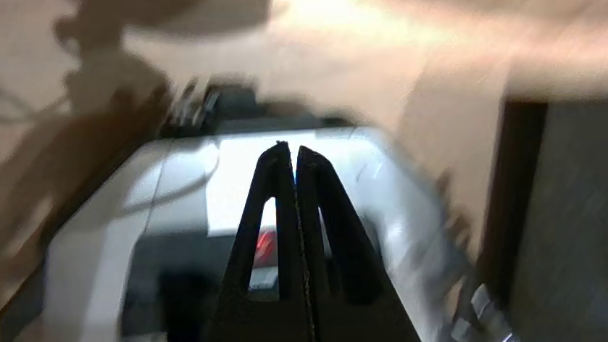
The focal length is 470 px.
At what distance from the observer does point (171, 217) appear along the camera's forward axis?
1.548 ft

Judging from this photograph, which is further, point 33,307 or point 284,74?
point 284,74

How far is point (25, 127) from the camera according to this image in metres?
0.625

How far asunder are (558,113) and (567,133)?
32 millimetres

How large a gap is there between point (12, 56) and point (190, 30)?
0.773ft

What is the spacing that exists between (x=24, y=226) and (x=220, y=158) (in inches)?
16.19

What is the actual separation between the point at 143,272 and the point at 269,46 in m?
0.365

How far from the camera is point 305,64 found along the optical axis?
27.79 inches

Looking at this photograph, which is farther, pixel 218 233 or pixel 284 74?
pixel 284 74

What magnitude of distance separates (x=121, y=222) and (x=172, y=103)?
10.15 inches

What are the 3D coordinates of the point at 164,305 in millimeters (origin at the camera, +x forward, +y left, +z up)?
(537, 163, -156)

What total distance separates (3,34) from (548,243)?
0.824 m

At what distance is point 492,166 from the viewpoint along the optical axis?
0.849m

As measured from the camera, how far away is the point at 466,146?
2.705 feet

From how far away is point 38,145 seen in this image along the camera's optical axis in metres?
0.638

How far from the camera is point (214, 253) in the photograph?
50.1 cm

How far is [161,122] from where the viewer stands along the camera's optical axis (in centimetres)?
67.5

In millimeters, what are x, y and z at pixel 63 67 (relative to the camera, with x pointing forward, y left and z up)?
(611, 324, 139)

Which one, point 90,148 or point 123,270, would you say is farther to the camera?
point 90,148

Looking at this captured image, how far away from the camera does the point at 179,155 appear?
1.475ft

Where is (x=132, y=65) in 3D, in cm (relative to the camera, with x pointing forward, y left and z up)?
(63.6, 23.6, 14.5)
